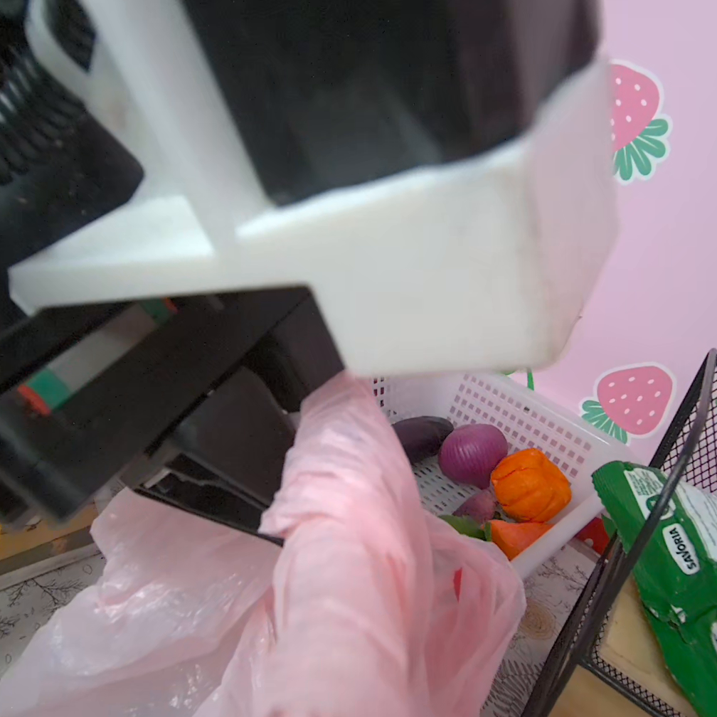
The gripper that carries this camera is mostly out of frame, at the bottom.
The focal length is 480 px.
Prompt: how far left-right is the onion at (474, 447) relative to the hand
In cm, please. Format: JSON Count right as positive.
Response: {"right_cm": 11.4}

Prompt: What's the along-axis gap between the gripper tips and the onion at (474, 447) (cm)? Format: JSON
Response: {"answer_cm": 36.5}

